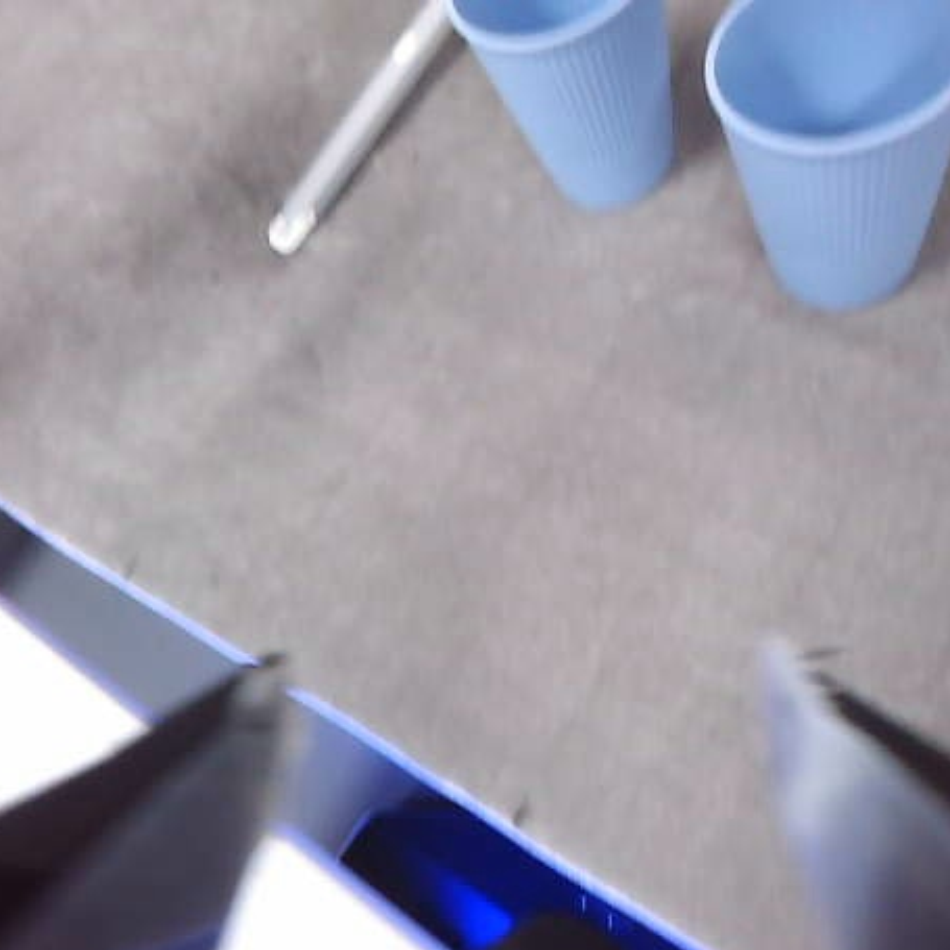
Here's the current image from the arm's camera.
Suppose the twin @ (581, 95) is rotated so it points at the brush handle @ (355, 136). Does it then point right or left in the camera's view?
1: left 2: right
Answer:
1
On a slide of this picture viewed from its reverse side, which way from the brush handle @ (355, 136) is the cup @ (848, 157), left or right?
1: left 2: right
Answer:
1
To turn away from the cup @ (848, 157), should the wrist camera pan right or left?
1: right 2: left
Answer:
2
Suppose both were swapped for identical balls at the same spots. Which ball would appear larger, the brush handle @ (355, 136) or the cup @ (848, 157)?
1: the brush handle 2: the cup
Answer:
2
